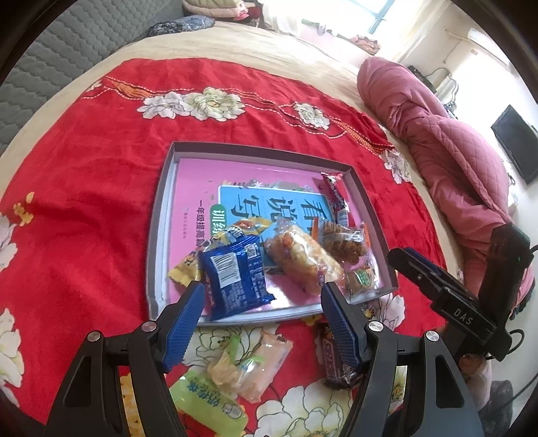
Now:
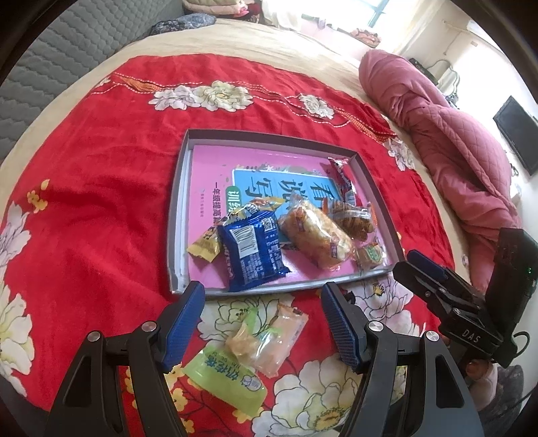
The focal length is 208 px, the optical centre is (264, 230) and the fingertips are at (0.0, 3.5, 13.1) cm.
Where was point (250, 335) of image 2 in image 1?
[232, 364]
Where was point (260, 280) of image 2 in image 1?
[242, 308]
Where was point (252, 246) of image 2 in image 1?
[234, 275]
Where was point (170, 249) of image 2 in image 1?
[150, 274]
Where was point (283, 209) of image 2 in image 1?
[270, 231]
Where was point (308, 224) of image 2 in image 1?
[294, 251]
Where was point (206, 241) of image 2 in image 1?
[187, 267]
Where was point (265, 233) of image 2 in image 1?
[248, 261]
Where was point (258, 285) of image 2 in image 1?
[240, 312]
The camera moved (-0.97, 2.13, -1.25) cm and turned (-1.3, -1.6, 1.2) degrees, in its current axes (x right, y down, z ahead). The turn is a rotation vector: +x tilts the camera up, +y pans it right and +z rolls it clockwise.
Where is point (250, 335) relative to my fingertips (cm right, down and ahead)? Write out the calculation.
Same point in image 1: (232, 364)
Lens distortion: too large to triangulate
Depth by eye ≈ 17.1 cm
Right of the camera ≈ -1.3 cm
Down from the camera ≈ 9.6 cm
From the fingertips = (right, down, depth) - fingertips = (-1.3, 9.6, 17.1) - (0.0, 3.5, 13.1) = (-1.3, 6.1, 4.0) cm
Between the fingers? no
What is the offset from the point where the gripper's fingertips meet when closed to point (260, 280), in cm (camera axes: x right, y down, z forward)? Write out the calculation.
Same point in image 1: (242, 308)
Lens distortion: too large to triangulate
Depth by eye ≈ 20.2 cm
Right of the camera = (x - centre x) · depth / focal length = (260 - 264) · 20.2 / 208 = -0.4 cm
Down from the camera = (y - centre y) · depth / focal length = (280 - 230) · 20.2 / 208 = 4.9 cm
From the fingertips = (right, down, depth) - fingertips = (-0.4, 4.9, 20.2) - (0.0, 3.5, 13.1) = (-0.4, 1.4, 7.1) cm
Between the fingers? no
